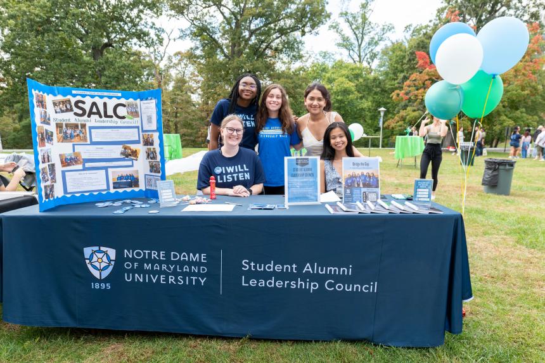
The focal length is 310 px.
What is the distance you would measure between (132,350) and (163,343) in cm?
17

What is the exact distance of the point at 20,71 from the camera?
51.2ft

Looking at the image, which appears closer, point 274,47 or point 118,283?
point 118,283

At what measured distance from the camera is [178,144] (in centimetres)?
1134

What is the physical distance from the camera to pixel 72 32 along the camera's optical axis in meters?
15.7

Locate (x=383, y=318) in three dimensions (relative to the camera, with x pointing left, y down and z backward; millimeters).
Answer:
(-677, 837, -1905)

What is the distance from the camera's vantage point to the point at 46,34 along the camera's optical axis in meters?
15.3

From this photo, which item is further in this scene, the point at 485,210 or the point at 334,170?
the point at 485,210

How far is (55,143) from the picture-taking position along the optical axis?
6.62ft

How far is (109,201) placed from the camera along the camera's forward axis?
2.24 metres

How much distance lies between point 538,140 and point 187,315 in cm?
1723

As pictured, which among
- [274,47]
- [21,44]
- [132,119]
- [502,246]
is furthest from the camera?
[274,47]

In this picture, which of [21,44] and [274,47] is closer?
[21,44]

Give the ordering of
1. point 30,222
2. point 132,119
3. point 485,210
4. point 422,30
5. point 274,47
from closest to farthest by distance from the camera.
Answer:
point 30,222 < point 132,119 < point 485,210 < point 274,47 < point 422,30

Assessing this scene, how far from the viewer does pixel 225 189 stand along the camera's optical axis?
7.96 feet

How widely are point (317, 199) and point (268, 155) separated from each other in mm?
895

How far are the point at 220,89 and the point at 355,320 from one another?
780 inches

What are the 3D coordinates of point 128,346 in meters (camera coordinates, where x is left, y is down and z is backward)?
(0.89, 1.02, -1.93)

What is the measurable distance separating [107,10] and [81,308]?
19.5 m

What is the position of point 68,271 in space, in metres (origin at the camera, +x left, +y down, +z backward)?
(1.26, 0.56, -1.93)

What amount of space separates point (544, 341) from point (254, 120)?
268 cm

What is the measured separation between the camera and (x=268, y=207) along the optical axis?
6.54 ft

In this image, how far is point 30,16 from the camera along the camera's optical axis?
48.6ft
